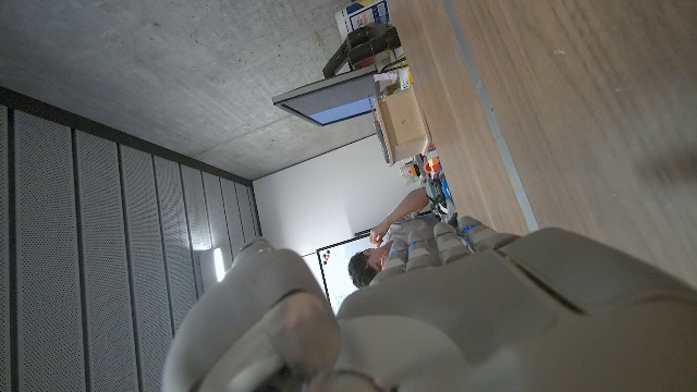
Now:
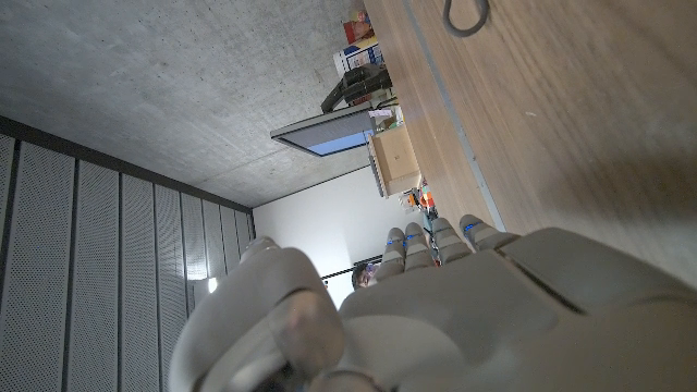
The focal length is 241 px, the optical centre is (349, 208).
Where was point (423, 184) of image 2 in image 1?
[429, 150]
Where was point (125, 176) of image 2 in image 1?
[123, 147]
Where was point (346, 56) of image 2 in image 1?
[349, 14]
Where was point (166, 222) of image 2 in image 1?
[167, 194]
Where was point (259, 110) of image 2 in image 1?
[257, 76]
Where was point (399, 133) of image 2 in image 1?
[405, 96]
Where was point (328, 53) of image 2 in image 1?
[329, 13]
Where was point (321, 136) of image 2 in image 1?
[323, 103]
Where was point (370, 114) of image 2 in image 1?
[375, 78]
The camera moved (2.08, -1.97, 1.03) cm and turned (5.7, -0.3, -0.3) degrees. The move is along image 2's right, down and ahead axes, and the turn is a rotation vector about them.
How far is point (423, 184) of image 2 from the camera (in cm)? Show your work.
In image 1: (429, 150)
Lens distortion: small
Corrected for the turn = (429, 150) rotated by (-5.7, 0.3, 0.3) degrees = (429, 175)
Shift in y = 175 - 184 = -9 px, too small to triangulate
Depth by eye: about 65.2 cm
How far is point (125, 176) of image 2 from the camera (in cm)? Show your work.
In image 1: (123, 147)
Lens distortion: small
Corrected for the turn = (123, 147) rotated by (-5.7, 0.3, 0.3) degrees = (130, 171)
Shift in x = 130 - 125 = 5 px, too small to triangulate
Depth by eye: about 147.4 cm
